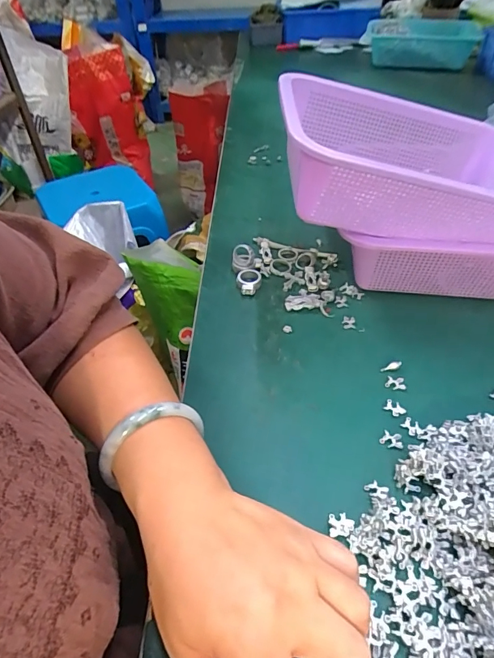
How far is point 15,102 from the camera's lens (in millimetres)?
1361

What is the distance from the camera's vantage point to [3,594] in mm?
148

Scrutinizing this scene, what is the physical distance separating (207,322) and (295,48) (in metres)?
0.98

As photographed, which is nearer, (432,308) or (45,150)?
(432,308)

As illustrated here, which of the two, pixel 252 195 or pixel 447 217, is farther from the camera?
pixel 252 195

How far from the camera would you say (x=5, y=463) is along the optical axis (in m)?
0.16

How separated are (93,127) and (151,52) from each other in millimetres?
851

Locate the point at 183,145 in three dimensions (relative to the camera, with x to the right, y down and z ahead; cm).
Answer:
(-23.6, -68.7, 150.9)

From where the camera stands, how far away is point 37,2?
212.7 cm

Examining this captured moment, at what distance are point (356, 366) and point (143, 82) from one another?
2.50 m

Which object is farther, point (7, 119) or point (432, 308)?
point (7, 119)

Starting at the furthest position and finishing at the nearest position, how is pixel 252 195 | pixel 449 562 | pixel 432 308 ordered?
pixel 252 195
pixel 432 308
pixel 449 562

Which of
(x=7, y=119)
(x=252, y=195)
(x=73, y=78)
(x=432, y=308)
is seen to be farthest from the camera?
(x=73, y=78)

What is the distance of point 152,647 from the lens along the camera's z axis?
22.2 centimetres

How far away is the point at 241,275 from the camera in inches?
17.11

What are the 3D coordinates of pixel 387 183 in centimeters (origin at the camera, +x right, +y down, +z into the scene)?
(10.5, -11.0, 30.4)

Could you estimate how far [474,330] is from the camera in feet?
1.29

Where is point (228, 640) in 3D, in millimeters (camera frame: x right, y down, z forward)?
(-8, 134, 174)

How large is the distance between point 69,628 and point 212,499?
81mm

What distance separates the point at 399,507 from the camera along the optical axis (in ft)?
0.89

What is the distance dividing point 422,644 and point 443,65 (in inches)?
48.94

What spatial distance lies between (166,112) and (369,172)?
2.46 m

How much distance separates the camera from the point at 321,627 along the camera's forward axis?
0.18 meters
